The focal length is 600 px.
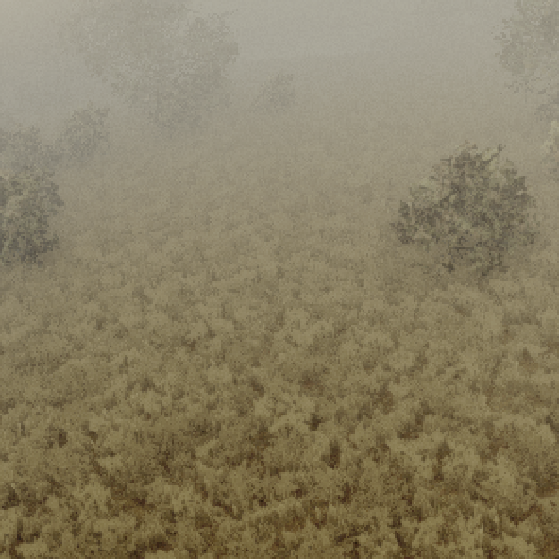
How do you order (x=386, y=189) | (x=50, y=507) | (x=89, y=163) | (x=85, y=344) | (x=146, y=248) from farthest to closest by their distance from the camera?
1. (x=89, y=163)
2. (x=386, y=189)
3. (x=146, y=248)
4. (x=85, y=344)
5. (x=50, y=507)

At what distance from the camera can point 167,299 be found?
14599 mm

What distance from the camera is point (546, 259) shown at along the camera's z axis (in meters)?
15.1

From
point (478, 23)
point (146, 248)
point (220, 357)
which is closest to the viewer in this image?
point (220, 357)

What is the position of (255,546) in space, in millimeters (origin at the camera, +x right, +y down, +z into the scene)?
(-397, 3307, 8667)

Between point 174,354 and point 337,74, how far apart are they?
31780 mm

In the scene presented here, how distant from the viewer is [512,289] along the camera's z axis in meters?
13.4

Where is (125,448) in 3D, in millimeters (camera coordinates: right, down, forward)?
(-2576, 2682, 10366)

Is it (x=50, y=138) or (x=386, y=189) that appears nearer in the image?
(x=386, y=189)

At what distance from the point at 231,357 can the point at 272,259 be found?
4.38 metres

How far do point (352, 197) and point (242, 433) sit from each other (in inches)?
422

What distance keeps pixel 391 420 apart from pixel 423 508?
1.75 metres

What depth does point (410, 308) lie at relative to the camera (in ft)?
43.9

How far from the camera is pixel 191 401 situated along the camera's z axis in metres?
11.8

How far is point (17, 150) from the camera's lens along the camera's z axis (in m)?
26.6

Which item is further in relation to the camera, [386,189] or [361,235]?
[386,189]

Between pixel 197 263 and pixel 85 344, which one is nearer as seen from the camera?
pixel 85 344

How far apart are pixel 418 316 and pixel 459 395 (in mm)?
2685

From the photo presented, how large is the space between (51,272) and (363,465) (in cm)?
1205

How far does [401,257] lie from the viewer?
14.9 meters
